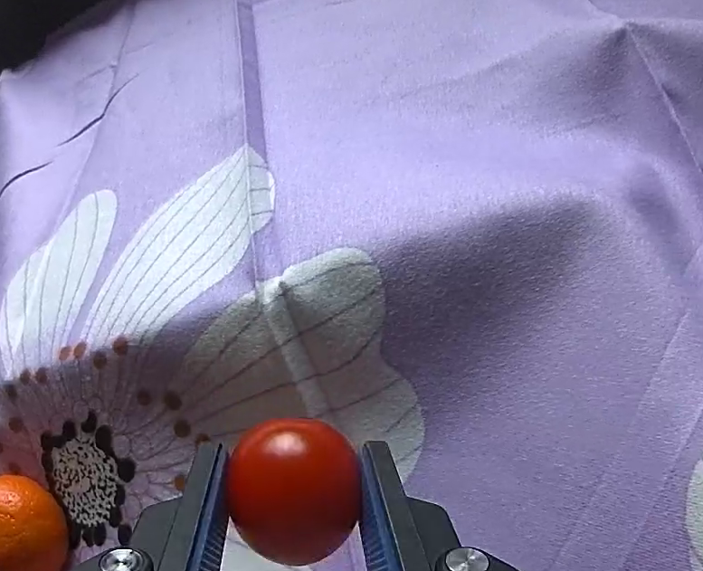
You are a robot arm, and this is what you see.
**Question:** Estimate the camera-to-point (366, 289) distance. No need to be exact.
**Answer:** 151 mm

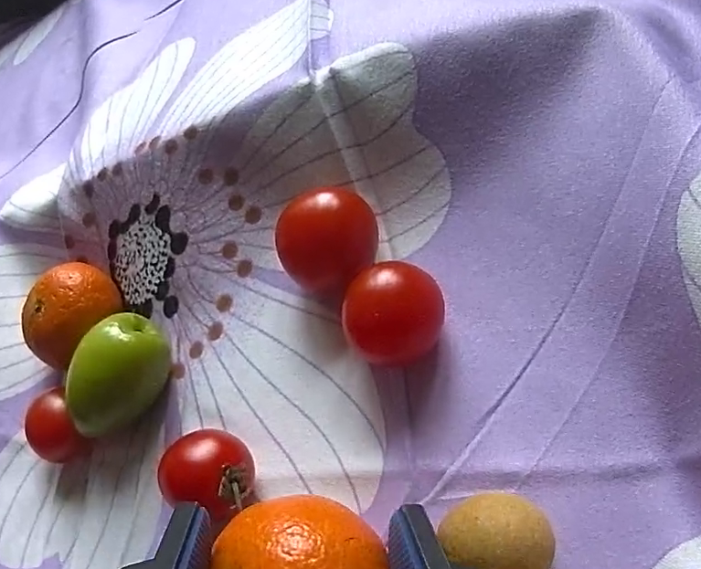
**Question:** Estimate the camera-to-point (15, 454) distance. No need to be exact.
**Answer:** 192 mm

